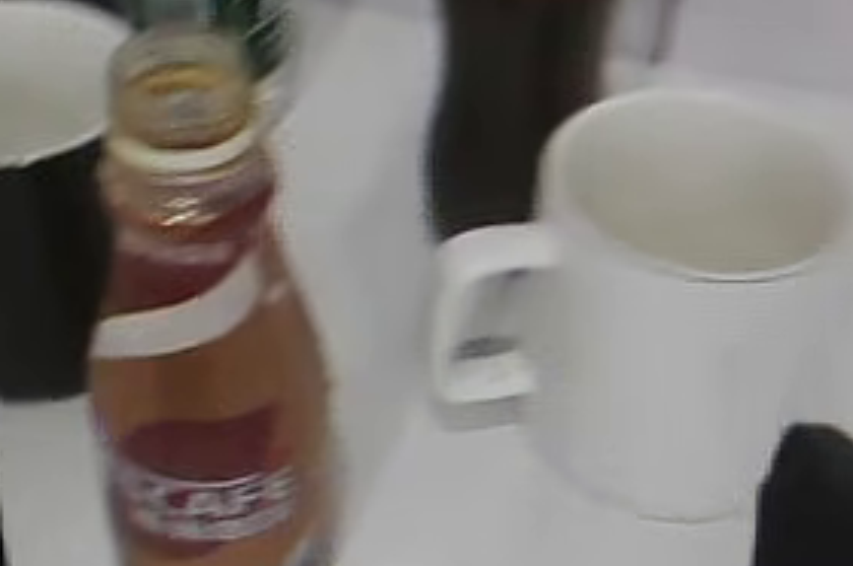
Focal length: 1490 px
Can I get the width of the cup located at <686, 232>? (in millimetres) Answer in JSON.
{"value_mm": 85}
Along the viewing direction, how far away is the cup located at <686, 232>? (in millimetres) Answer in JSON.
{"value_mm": 391}
